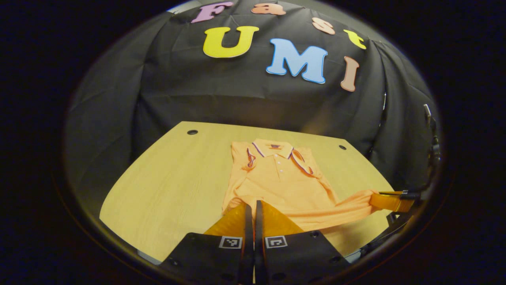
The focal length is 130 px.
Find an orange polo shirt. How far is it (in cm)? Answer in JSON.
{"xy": [276, 176], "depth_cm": 39.5}
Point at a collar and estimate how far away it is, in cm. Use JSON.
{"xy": [261, 143], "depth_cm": 57.4}
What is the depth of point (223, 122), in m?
0.81
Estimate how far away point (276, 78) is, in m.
0.65
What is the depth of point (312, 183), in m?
0.37
